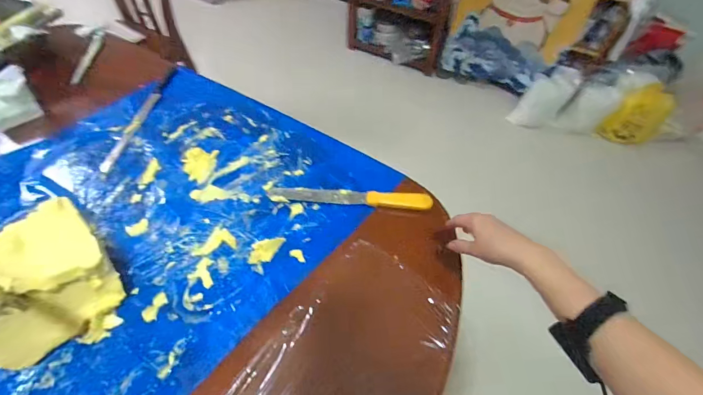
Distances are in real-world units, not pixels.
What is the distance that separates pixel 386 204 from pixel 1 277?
1.916 ft

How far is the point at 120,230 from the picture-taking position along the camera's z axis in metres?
0.64

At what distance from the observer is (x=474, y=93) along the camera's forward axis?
6.600 ft

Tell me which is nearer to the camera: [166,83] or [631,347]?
[631,347]

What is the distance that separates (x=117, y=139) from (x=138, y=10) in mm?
1055

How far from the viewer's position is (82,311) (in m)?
0.51

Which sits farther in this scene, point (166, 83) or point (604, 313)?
point (166, 83)

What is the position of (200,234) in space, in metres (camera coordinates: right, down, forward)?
(-0.283, 0.069, 0.647)

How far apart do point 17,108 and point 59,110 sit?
2.93 inches

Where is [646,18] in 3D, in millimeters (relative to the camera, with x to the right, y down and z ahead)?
(1316, -799, 1538)

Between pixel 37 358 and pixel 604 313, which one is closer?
pixel 604 313

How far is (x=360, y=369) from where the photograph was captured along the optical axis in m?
0.55

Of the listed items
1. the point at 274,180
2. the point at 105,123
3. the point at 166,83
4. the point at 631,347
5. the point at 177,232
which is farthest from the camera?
the point at 166,83

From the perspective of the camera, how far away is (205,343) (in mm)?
546

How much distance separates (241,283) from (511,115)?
1.81 m

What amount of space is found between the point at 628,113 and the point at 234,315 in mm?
1842

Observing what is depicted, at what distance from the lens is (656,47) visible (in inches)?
62.68

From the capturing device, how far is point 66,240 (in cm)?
51.9

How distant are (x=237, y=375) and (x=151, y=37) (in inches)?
59.14

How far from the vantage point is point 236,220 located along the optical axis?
66.9 cm

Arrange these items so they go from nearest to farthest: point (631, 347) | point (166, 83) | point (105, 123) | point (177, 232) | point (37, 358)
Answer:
point (631, 347), point (37, 358), point (177, 232), point (105, 123), point (166, 83)

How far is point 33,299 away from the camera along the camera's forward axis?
1.523 feet

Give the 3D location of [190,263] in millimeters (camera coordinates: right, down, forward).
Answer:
(-286, 117, 614)
